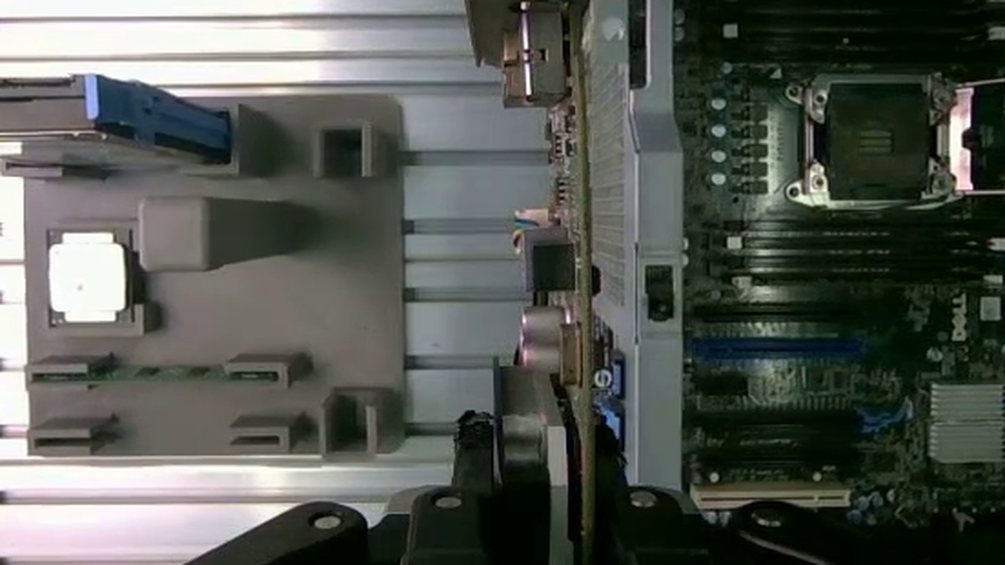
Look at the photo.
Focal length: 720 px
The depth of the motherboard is 40.2 centimeters.
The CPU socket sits 39.9 centimeters from the camera.
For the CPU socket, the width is 8.1 centimeters.
